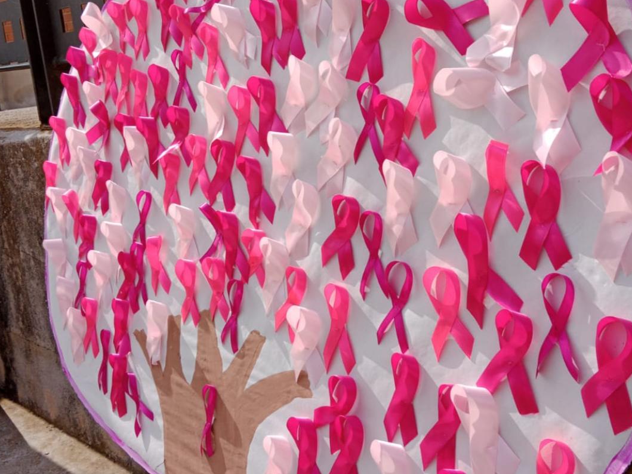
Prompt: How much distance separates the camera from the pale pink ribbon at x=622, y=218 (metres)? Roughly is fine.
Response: 1.06 metres

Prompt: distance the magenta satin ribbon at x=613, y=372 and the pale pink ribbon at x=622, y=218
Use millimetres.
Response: 142 millimetres

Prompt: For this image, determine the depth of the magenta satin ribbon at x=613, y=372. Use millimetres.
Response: 1077 millimetres

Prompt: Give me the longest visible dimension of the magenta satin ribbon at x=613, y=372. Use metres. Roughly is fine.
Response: 0.10 metres

